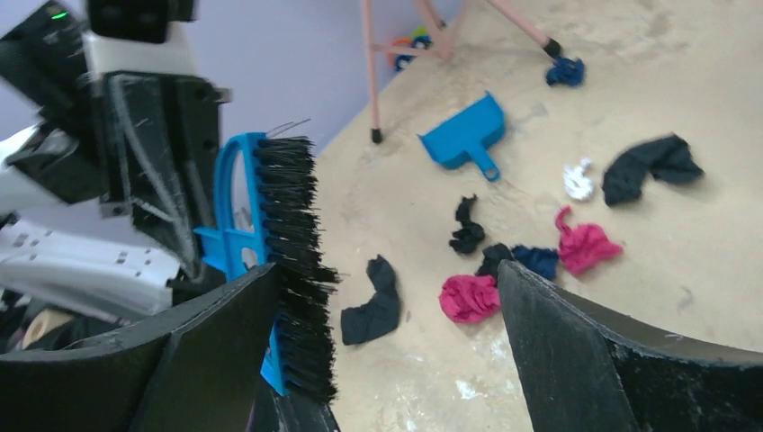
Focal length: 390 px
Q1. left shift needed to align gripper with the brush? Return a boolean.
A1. True

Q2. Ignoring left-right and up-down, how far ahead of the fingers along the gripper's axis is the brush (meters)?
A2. Projected onto the approach axis, the distance from the fingertips to the brush comes to 0.012m.

